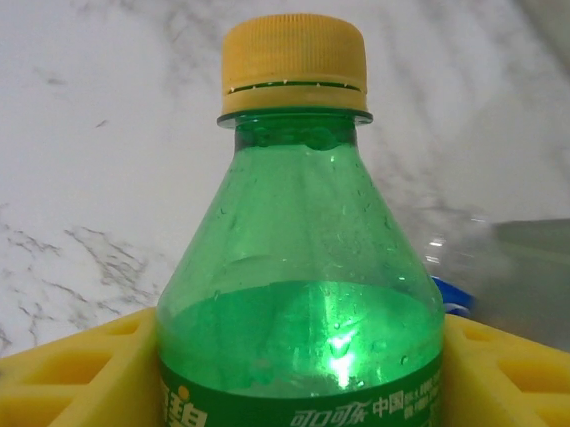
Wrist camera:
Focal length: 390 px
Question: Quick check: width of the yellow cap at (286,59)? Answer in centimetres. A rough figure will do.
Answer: 2

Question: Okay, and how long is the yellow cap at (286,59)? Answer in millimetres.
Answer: 29

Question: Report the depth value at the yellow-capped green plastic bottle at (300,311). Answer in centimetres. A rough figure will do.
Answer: 6

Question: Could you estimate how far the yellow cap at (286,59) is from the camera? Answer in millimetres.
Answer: 73

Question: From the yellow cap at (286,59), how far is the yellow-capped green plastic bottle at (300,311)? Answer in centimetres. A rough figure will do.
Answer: 5

